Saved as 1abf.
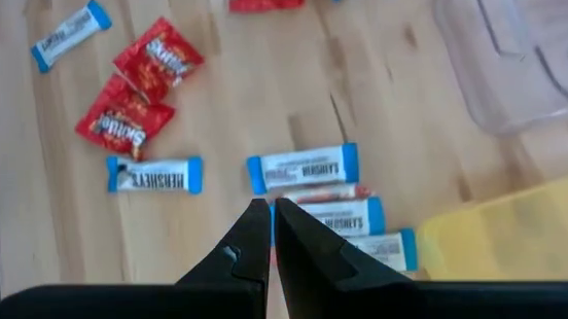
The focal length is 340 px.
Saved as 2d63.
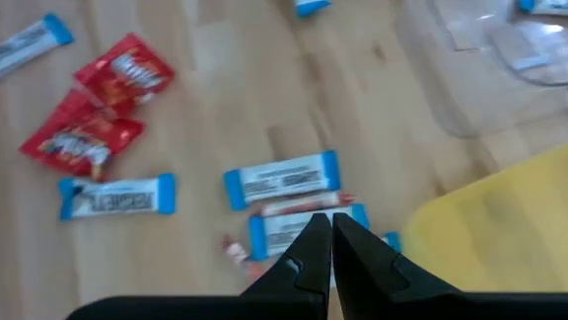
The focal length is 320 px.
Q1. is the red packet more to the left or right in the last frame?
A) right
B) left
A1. B) left

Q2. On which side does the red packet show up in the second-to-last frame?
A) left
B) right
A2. A) left

